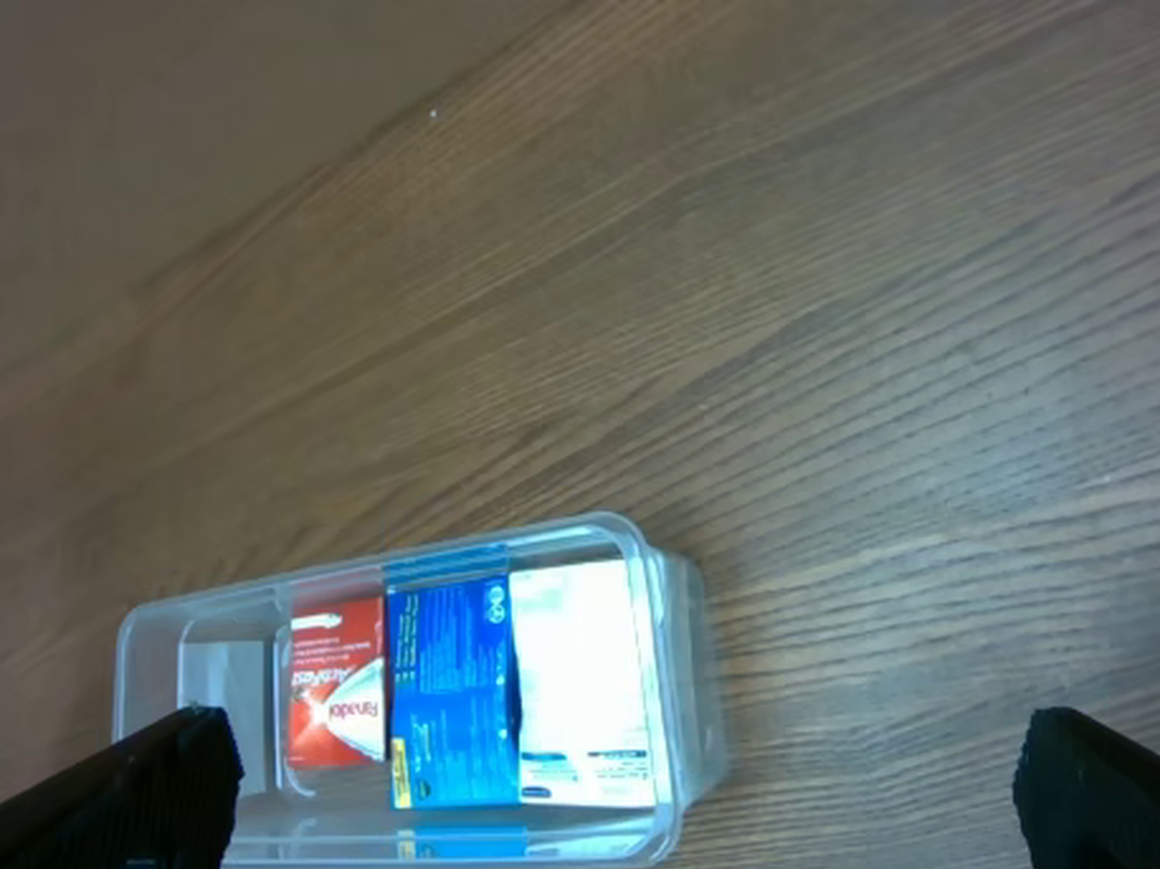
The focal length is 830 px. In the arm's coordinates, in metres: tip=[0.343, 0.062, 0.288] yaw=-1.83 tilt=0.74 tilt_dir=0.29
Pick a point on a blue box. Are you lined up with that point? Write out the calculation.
Blue box: pixel (452, 654)
Going straight down, the gripper lands at: (909, 647)
Gap right in the image ~ -0.219 m
Gap up in the image ~ -0.007 m
Image right, in the arm's axes = (cos(yaw), sin(yaw)) = (cos(-1.83), sin(-1.83)) = (-0.256, -0.967)
Image up, in the arm's axes = (-sin(yaw), cos(yaw)) = (0.967, -0.256)
Move = gap right * image right + gap up * image up = -0.219 * (-0.256, -0.967) + (-0.007) * (0.967, -0.256) = (0.049, 0.214) m
Target = tip + move = (0.343, 0.062) + (0.049, 0.214) = (0.392, 0.276) m
Length of the move = sqrt(0.049**2 + 0.214**2) = 0.220 m
Lined up (within 0.02 m)? 0.220 >= 0.02, so no
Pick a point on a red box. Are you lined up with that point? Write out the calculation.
Red box: pixel (338, 634)
Going straight down, the gripper lands at: (909, 647)
Gap right in the image ~ -0.302 m
Gap up in the image ~ 0.001 m
Image right, in the arm's axes = (cos(yaw), sin(yaw)) = (cos(-1.83), sin(-1.83)) = (-0.256, -0.967)
Image up, in the arm's axes = (-sin(yaw), cos(yaw)) = (0.967, -0.256)
Move = gap right * image right + gap up * image up = -0.302 * (-0.256, -0.967) + 0.001 * (0.967, -0.256) = (0.078, 0.292) m
Target = tip + move = (0.343, 0.062) + (0.078, 0.292) = (0.421, 0.354) m
Length of the move = sqrt(0.078**2 + 0.292**2) = 0.302 m
Lined up (within 0.02 m)? 0.302 >= 0.02, so no
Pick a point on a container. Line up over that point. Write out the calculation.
Container: pixel (203, 644)
Going straight down, the gripper lands at: (909, 647)
Gap right in the image ~ -0.372 m
Gap up in the image ~ -0.006 m
Image right, in the arm's axes = (cos(yaw), sin(yaw)) = (cos(-1.83), sin(-1.83)) = (-0.256, -0.967)
Image up, in the arm's axes = (-sin(yaw), cos(yaw)) = (0.967, -0.256)
Move = gap right * image right + gap up * image up = -0.372 * (-0.256, -0.967) + (-0.006) * (0.967, -0.256) = (0.089, 0.361) m
Target = tip + move = (0.343, 0.062) + (0.089, 0.361) = (0.432, 0.423) m
Length of the move = sqrt(0.089**2 + 0.361**2) = 0.372 m
Already lined up (within 0.02 m)? 0.372 >= 0.02, so no
